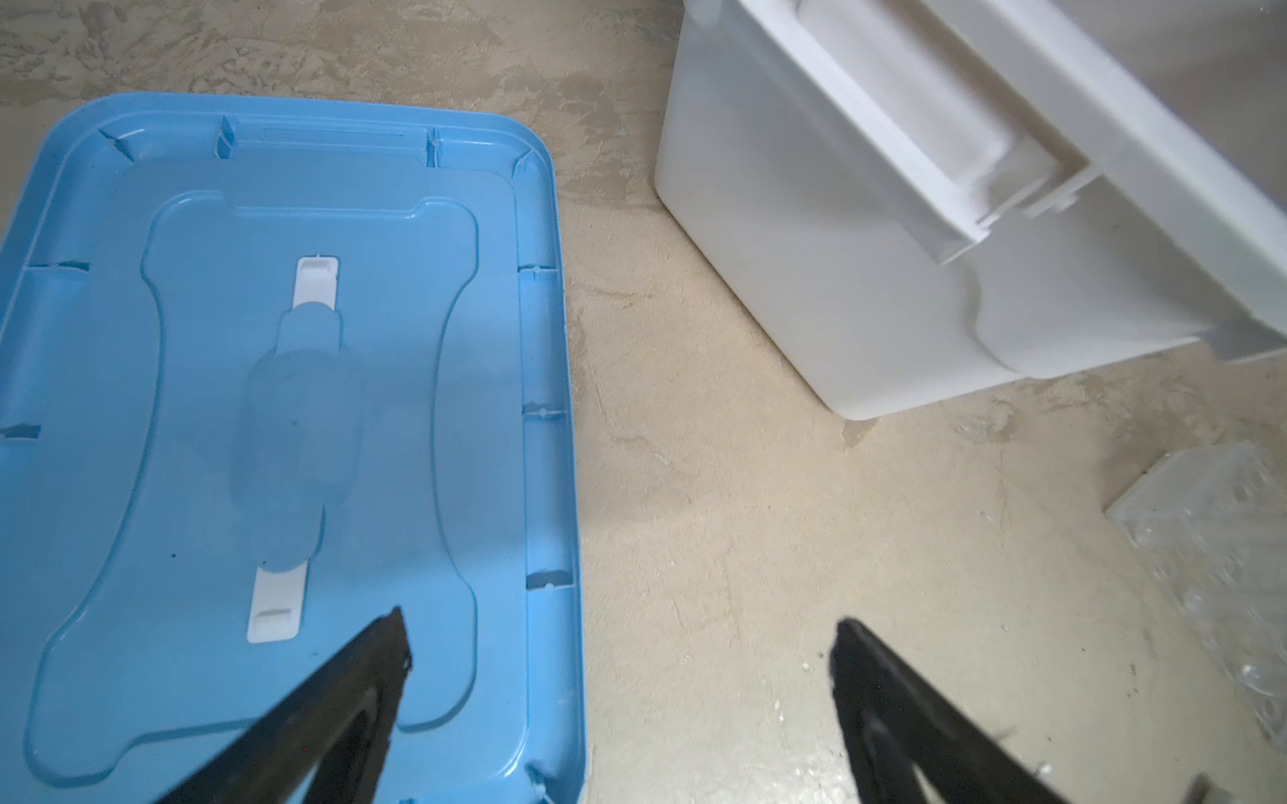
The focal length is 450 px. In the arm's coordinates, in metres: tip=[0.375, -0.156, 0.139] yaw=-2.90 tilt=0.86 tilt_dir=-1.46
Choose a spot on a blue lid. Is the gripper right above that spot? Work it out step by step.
Blue lid: pixel (208, 348)
Where the gripper would land: (575, 614)
Gap right in the picture ≈ -0.173 m
Gap up in the picture ≈ 0.108 m
Picture right, in the arm's axes = (cos(yaw), sin(yaw)) = (cos(-2.90), sin(-2.90)) = (-0.971, -0.239)
Picture up, in the arm's axes = (-sin(yaw), cos(yaw)) = (0.239, -0.971)
Move = gap right * picture right + gap up * picture up = -0.173 * (-0.971, -0.239) + 0.108 * (0.239, -0.971) = (0.194, -0.064) m
Goal = tip + move = (0.375, -0.156) + (0.194, -0.064) = (0.569, -0.220) m
Length of the move = sqrt(0.194^2 + (-0.064)^2) = 0.204 m
Lined up (within 0.02 m)? 0.204 >= 0.02, so no
